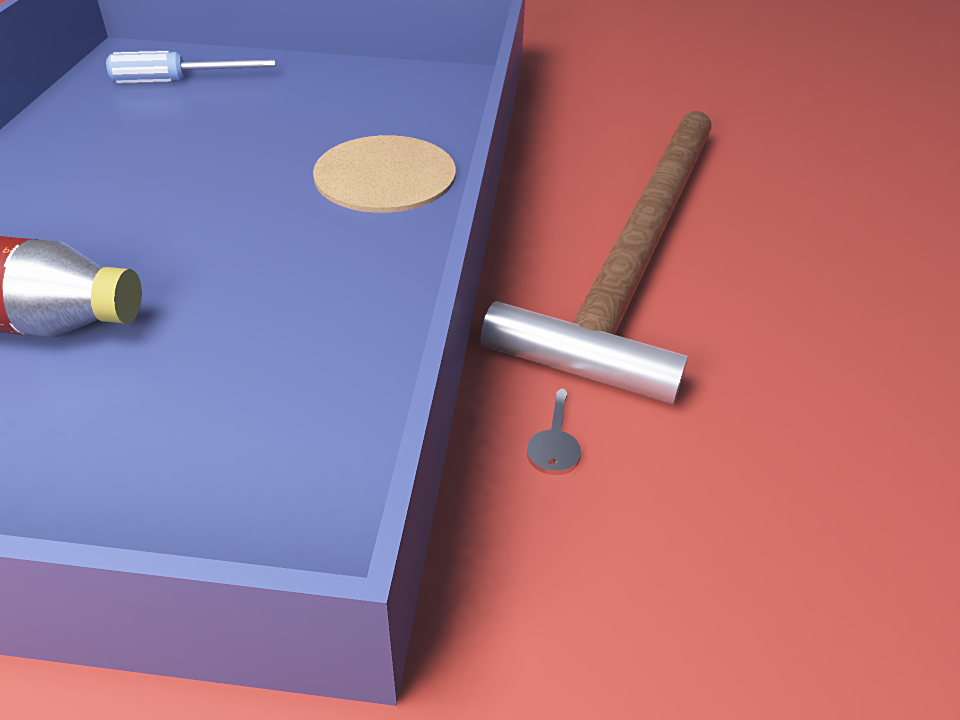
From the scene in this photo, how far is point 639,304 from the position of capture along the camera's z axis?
0.502 meters

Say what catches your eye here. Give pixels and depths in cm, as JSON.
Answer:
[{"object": "key", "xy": [554, 445], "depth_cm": 41.1}, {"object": "screwdriver", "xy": [165, 66], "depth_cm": 68.9}]

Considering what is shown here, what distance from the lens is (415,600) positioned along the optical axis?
343 mm

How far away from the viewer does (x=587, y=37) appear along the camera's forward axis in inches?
31.87

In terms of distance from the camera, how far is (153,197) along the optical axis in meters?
0.571

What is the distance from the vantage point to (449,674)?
32.6cm

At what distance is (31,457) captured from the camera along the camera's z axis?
39.8 centimetres

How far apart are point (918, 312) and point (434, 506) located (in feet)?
1.083

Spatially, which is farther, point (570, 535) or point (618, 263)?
point (618, 263)

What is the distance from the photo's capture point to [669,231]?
1.841ft

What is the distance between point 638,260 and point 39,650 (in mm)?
366

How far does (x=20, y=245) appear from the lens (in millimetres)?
436

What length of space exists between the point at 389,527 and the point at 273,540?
0.103 meters

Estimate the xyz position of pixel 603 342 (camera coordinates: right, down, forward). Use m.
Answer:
(0.066, -0.009, 0.435)

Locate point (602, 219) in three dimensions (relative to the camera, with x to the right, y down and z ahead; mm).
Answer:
(85, -98, 570)

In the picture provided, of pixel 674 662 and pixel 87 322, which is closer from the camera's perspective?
pixel 674 662

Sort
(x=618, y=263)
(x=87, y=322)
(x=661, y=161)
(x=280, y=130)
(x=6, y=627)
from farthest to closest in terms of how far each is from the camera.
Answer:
(x=280, y=130) > (x=661, y=161) > (x=618, y=263) > (x=87, y=322) > (x=6, y=627)

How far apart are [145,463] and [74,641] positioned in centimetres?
10.3
